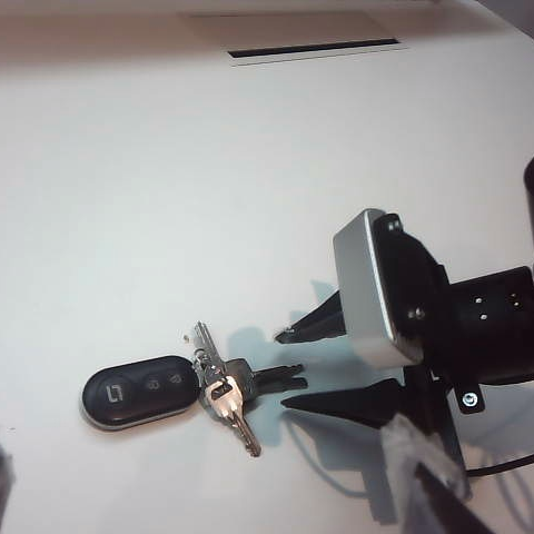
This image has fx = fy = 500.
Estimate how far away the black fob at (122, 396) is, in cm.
28.0
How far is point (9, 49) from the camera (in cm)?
47.6
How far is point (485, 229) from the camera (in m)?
0.540
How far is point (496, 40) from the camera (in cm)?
102.1
